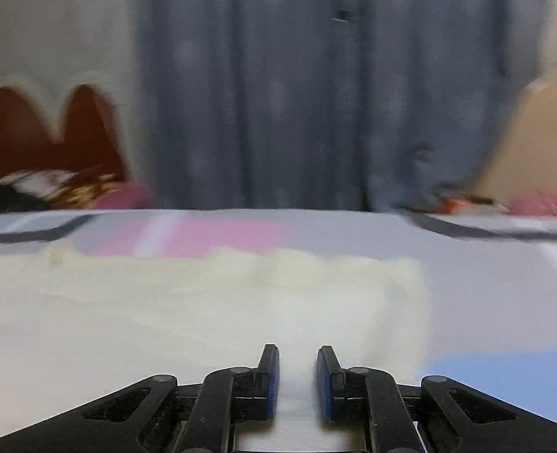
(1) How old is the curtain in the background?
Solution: The age of the curtain cannot be determined from the photo.
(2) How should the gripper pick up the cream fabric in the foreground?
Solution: It should pinch a fold or raised edge of the fabric gently between its fingers and lift slowly.
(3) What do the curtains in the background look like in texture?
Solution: The curtains hang in soft vertical folds.
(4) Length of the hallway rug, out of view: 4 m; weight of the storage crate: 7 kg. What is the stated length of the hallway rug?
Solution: The stated length of the hallway rug is 4 m.
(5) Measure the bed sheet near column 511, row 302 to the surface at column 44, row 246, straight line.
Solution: It's about 40.6 centimetres.
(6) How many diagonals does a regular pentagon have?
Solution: Five diagonals
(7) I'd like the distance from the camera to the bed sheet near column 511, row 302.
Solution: Depth: 18.3 centimetres.
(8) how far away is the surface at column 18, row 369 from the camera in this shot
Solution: 15.8 centimetres or so.
